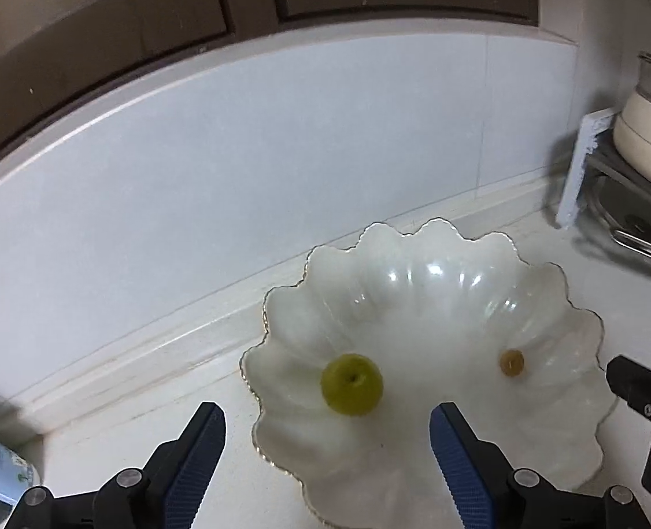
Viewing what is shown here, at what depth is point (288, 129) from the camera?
0.258 metres

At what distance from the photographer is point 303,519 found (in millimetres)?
215

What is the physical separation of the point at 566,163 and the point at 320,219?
40.6cm

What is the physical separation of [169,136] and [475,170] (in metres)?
0.313

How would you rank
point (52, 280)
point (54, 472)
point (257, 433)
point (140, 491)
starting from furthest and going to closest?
point (54, 472)
point (52, 280)
point (257, 433)
point (140, 491)

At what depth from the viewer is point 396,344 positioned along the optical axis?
0.313 m

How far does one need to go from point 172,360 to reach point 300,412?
14.9 centimetres

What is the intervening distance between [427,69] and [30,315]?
404 millimetres

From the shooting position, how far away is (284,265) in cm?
33.4

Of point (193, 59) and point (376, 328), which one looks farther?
point (376, 328)

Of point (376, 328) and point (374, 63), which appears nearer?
point (374, 63)

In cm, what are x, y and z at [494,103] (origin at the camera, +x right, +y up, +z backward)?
(17.5, 17.6, -32.0)

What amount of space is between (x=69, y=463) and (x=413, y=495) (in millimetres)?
343

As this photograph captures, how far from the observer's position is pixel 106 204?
22.3 cm

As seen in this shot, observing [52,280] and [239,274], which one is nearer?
[52,280]

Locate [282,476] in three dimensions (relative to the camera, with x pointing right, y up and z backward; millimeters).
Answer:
(-35, -166, -244)

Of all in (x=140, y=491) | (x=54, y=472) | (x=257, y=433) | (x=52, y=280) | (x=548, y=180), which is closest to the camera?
(x=140, y=491)

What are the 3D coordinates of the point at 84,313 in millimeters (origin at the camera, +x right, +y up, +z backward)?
(-212, -36, -259)

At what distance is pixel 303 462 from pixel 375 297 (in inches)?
6.74

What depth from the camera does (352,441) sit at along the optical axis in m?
0.247

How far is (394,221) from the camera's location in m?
0.363

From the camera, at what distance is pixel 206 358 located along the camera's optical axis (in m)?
0.334

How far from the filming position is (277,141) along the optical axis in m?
0.260
